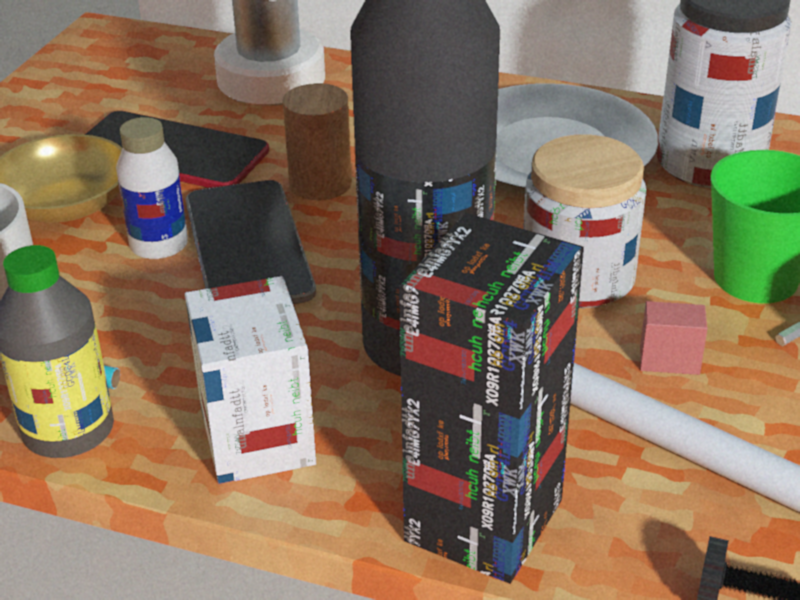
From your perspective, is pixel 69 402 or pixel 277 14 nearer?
pixel 69 402

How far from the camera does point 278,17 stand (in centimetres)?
114.1

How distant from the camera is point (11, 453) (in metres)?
0.822

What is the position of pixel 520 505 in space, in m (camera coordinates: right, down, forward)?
(0.065, 0.110, 0.703)

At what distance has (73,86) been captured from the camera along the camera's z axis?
1.205 metres

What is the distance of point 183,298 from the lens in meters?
0.947

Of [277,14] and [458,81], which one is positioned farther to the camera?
[277,14]

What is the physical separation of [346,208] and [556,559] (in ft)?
1.272

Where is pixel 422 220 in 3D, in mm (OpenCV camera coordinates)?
(14, -48, 795)

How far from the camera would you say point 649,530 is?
0.763 meters

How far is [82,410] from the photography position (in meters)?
0.803

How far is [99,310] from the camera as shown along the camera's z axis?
937mm

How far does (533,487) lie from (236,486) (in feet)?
0.625

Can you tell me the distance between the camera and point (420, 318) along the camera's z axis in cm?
65.1

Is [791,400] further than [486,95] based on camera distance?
Yes

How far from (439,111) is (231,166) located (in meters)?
0.362

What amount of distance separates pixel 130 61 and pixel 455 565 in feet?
2.257
